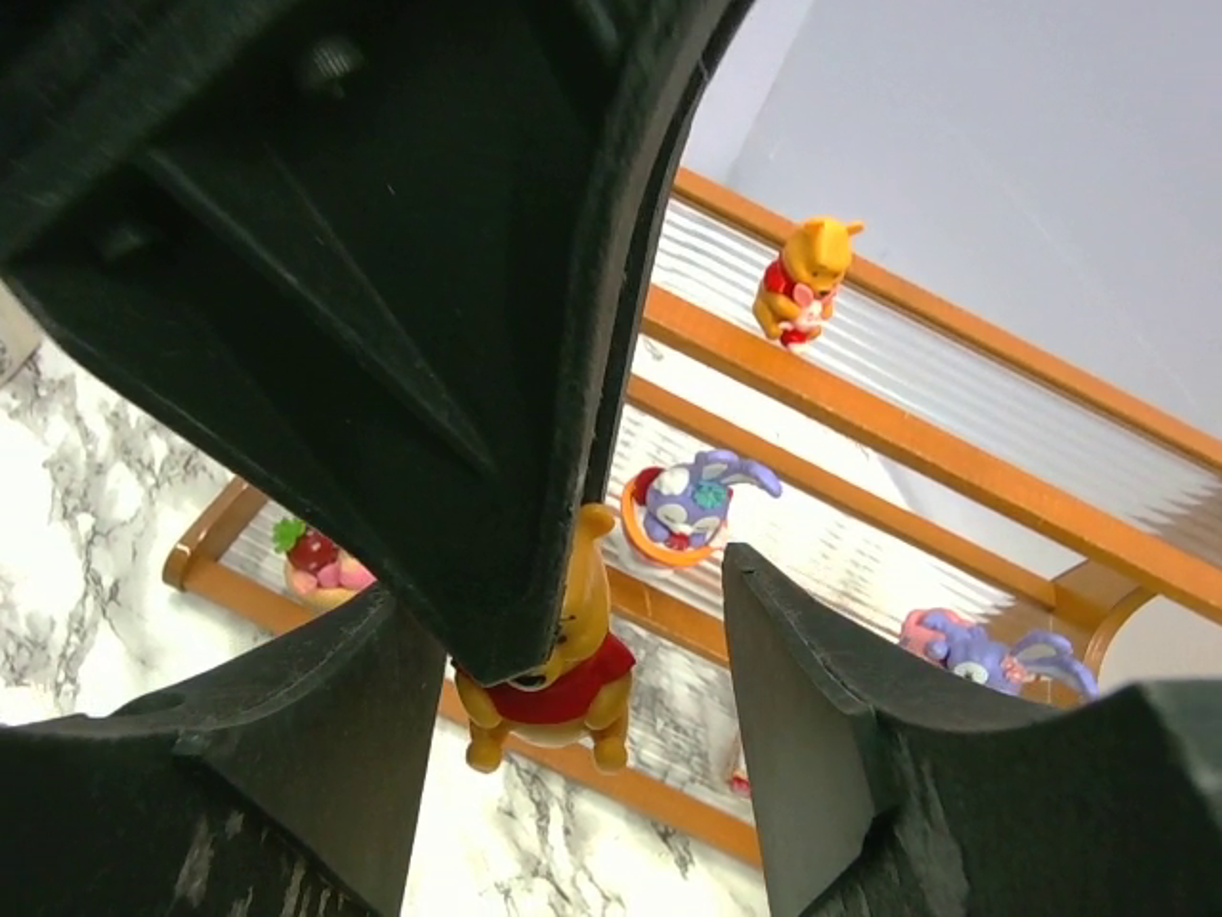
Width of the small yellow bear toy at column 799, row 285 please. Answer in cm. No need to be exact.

3 centimetres

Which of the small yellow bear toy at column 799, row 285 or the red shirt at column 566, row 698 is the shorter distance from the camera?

the red shirt

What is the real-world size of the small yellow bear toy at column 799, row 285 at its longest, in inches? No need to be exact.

2 inches

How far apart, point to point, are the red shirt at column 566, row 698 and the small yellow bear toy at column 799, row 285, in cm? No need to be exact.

20 centimetres

